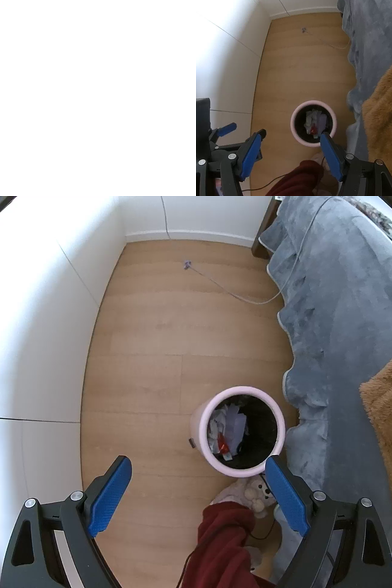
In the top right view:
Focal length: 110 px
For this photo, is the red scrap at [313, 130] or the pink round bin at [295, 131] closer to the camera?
The pink round bin.

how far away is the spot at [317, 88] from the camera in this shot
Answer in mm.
656 mm.

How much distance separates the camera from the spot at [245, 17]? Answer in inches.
22.1 in.

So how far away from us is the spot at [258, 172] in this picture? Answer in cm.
66.9 cm.

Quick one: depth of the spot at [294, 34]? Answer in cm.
78.2 cm.

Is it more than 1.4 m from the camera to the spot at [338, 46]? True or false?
False.

